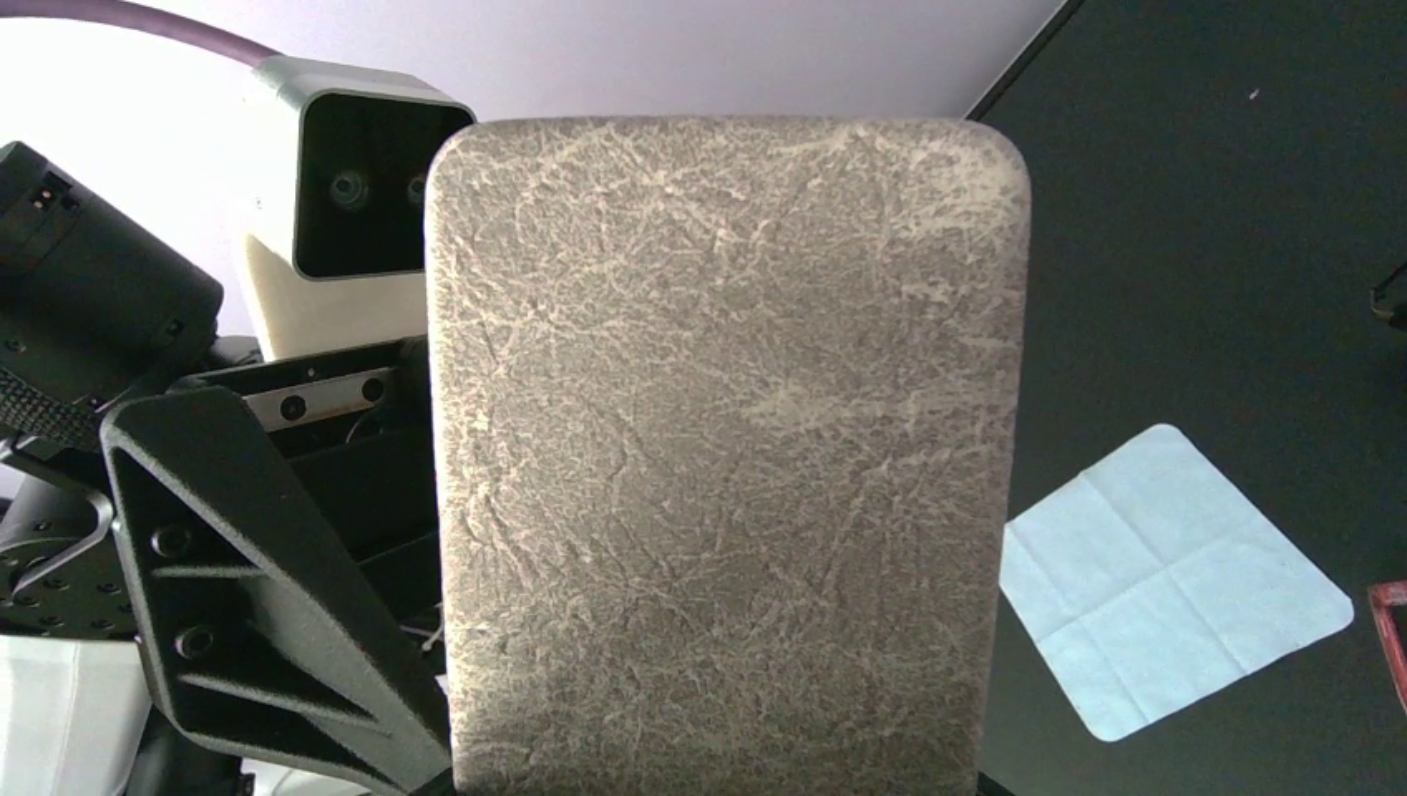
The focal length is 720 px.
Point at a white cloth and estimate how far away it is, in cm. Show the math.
Position in the image: (1165, 592)
Edge pixels: (1042, 655), (1263, 517)
Size in pixels = sqrt((1263 - 1042)**2 + (655 - 517)**2) = 261 px
Real size ~ 13.8 cm
Distance = focal length * real size / size in pixels = 720 * 13.8 / 261 = 38.1 cm
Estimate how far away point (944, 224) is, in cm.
7.2
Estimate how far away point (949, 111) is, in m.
0.712
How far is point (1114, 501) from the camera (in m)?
0.430
